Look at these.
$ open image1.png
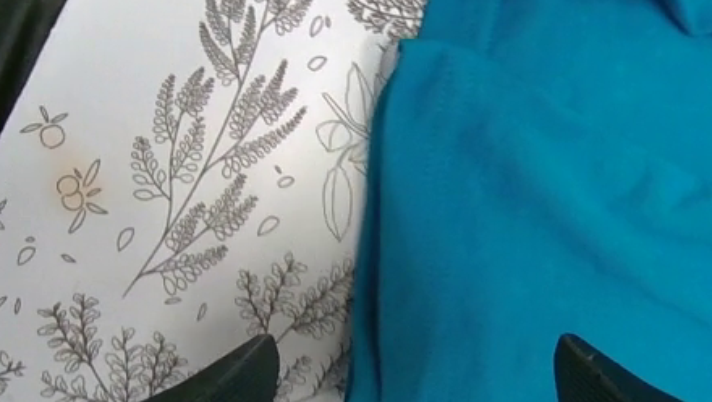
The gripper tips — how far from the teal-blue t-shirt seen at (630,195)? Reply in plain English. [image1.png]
From the fingertips, the distance to the teal-blue t-shirt seen at (630,195) comes to 99 millimetres.
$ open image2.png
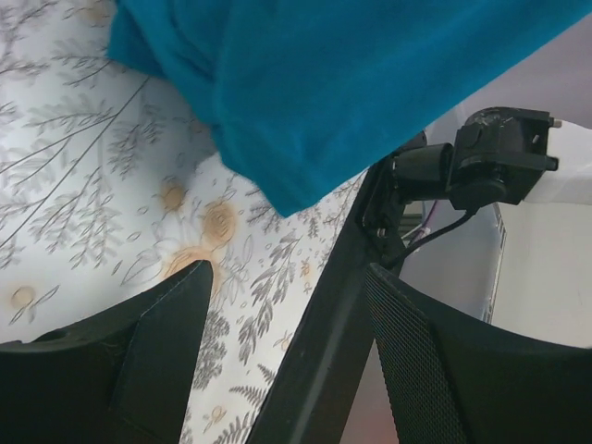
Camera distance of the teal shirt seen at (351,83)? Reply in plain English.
Measured from the camera, the teal shirt seen at (351,83) is 128 millimetres away.
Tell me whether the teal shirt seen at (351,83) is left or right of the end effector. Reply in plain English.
To grasp the teal shirt seen at (351,83), the jaws have to slide right.
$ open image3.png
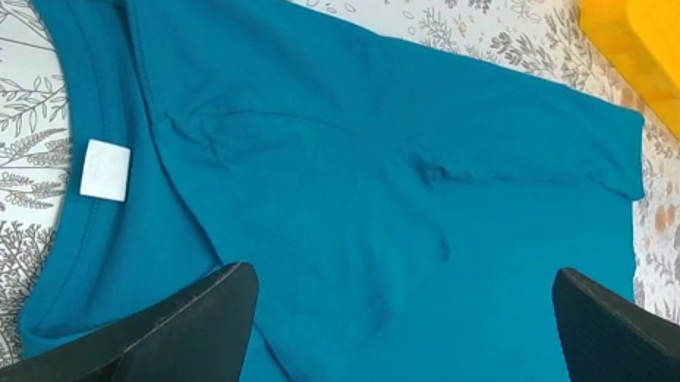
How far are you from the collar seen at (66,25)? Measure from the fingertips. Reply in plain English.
The straight-line distance between the gripper tips and the collar seen at (66,25) is 210 millimetres.
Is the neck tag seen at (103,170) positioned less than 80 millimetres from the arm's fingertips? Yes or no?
no
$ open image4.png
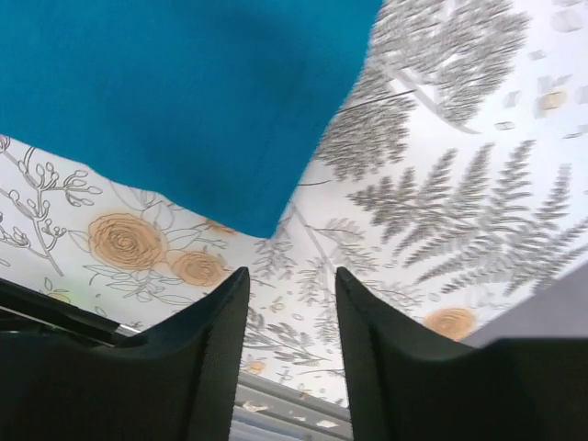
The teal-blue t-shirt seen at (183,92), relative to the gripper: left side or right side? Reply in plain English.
Compared with the jaws, the teal-blue t-shirt seen at (183,92) is off to the left.
